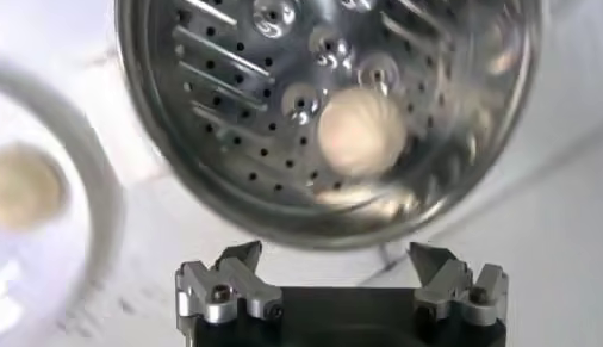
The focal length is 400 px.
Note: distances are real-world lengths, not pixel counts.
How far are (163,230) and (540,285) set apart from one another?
1.899 feet

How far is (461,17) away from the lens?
34.4 cm

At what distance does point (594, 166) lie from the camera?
0.590m

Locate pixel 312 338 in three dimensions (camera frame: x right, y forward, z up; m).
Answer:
(0.004, 0.140, -0.058)

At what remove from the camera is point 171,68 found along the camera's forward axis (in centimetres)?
29.8

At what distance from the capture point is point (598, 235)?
0.631m

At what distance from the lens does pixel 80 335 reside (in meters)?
0.491

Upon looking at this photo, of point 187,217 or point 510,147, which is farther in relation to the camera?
point 510,147

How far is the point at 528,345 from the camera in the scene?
0.636 m

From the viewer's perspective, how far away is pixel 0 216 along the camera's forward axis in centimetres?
40.0

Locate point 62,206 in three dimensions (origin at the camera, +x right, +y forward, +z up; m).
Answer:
(-0.254, 0.430, -0.035)

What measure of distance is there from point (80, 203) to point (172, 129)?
0.667 ft

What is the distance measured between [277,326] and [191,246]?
37.2 cm

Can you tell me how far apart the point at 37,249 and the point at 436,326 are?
17.67 inches

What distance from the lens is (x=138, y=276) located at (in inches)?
19.28

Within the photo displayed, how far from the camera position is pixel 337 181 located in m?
0.359

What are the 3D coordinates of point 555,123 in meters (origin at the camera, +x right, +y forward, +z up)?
(0.391, 0.585, 0.077)

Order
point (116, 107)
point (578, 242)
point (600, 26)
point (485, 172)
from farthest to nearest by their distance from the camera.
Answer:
point (578, 242) → point (600, 26) → point (116, 107) → point (485, 172)

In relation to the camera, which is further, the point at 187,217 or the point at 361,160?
the point at 187,217

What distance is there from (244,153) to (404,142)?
5.33 inches

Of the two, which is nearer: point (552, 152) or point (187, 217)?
point (187, 217)

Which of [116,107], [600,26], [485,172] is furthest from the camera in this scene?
[600,26]

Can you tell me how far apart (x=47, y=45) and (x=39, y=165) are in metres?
0.121
